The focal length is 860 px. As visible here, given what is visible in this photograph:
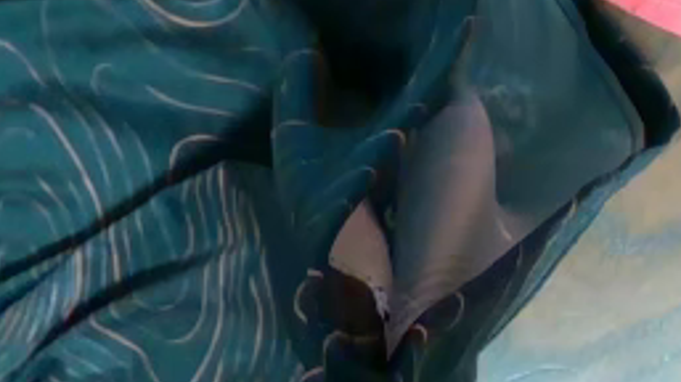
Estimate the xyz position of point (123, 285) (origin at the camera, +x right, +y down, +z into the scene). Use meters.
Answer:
(-0.110, 0.047, 0.444)

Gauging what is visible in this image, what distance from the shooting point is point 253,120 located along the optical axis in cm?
40.5

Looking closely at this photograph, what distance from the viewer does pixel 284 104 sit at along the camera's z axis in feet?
1.209

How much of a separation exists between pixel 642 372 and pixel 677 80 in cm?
12.3

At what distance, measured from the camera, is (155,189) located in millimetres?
431

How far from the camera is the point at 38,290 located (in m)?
0.455

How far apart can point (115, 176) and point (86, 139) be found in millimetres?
25

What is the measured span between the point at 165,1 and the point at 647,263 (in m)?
0.249

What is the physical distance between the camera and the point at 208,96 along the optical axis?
409 millimetres

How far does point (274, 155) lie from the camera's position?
0.369 metres

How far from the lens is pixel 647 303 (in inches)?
14.20

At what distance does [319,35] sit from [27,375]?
0.797ft

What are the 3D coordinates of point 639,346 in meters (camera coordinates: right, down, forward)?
(0.126, 0.065, 0.363)

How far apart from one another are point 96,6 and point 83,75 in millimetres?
36

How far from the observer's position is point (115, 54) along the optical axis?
0.422m

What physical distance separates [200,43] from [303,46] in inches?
2.25

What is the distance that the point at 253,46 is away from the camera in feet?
1.293

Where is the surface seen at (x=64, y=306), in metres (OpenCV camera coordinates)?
(-0.142, 0.059, 0.450)
